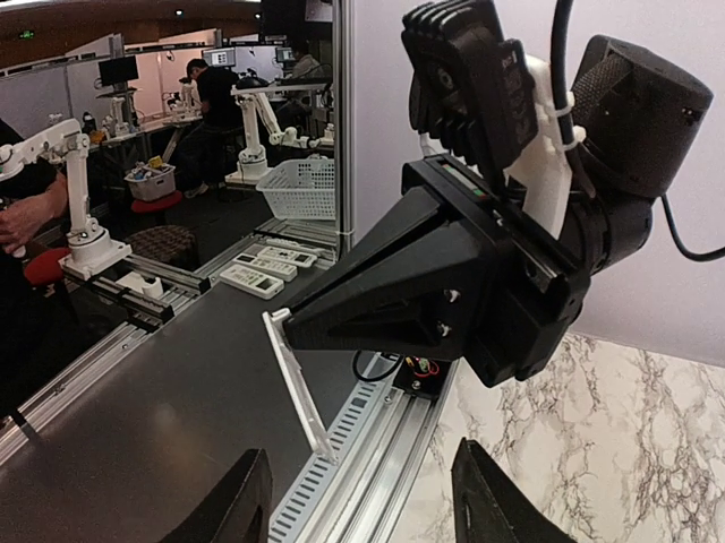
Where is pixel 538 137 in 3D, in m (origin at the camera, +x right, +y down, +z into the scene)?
(0.063, -0.045, 0.119)

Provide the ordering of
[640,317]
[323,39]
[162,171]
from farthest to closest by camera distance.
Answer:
[162,171]
[323,39]
[640,317]

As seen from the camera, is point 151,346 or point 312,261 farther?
point 312,261

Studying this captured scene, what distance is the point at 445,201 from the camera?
15.4cm

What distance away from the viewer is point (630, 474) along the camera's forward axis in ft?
1.23

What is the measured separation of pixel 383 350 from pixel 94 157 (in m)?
3.23

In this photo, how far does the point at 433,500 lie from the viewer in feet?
1.27

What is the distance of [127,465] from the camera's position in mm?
402

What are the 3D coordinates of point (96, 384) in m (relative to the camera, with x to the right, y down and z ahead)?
(-0.413, 0.185, 0.516)

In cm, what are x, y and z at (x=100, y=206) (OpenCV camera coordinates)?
(-208.4, -51.5, 272.5)

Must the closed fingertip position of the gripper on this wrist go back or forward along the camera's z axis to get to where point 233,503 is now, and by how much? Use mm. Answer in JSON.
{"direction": "back", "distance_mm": 26}

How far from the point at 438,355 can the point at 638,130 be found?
135 mm

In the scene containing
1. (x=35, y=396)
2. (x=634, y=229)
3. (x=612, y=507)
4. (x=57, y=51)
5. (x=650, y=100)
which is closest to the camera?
(x=650, y=100)

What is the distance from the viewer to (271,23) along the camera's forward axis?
2.308ft

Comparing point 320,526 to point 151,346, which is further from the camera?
point 151,346

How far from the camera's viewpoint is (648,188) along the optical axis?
145mm

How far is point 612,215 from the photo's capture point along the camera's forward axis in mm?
162

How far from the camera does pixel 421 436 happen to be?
46.8 centimetres

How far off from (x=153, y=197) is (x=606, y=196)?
7.809ft

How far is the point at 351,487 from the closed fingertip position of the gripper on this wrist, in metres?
0.37

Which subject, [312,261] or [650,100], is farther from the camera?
[312,261]

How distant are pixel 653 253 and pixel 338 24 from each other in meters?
0.70

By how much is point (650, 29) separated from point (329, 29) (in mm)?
656

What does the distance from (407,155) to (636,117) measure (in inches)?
22.94

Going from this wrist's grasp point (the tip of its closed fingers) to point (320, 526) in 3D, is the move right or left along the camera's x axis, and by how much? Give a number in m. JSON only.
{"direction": "left", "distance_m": 0.039}

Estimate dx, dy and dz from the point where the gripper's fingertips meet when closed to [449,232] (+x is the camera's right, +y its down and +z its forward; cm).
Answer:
(3.3, -6.5, 4.9)

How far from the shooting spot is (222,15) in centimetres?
356.2
